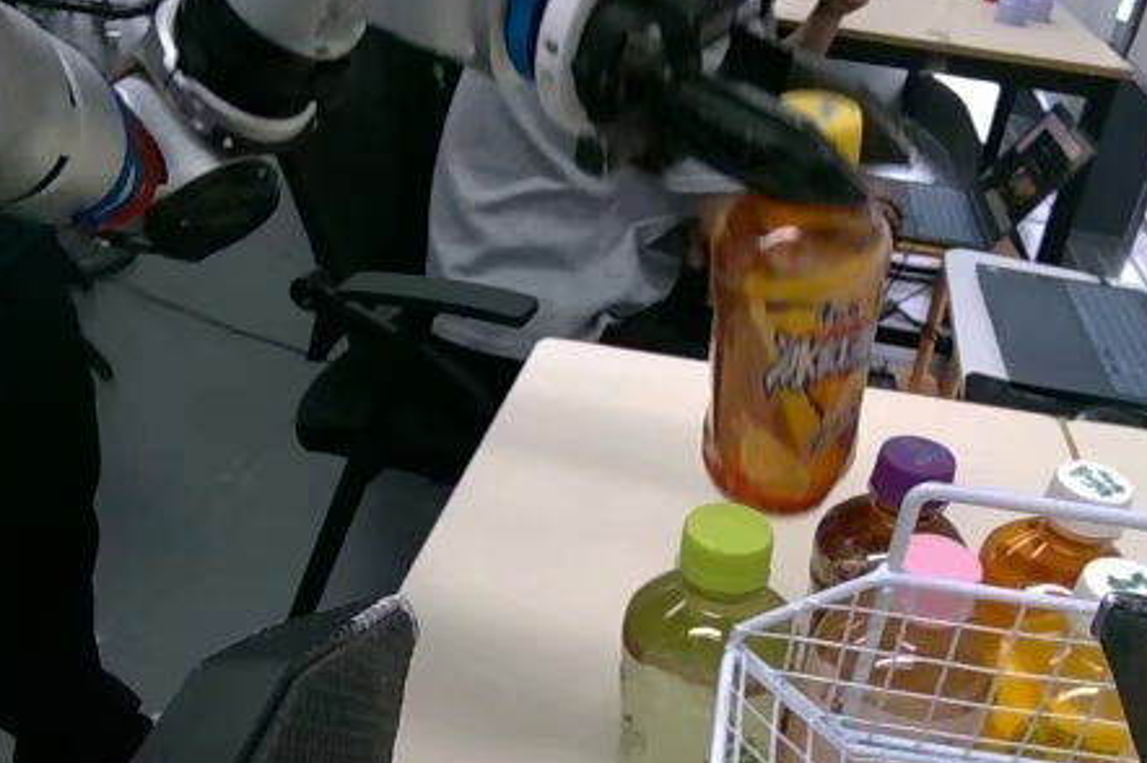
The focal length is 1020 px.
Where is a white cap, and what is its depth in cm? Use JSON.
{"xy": [1083, 481], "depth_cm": 36.8}
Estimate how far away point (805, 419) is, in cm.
36.0
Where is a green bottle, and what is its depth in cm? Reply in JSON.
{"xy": [686, 611], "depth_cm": 32.7}
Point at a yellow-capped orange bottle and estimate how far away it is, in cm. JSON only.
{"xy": [795, 266], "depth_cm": 31.9}
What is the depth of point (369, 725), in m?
0.088
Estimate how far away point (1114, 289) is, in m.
1.234
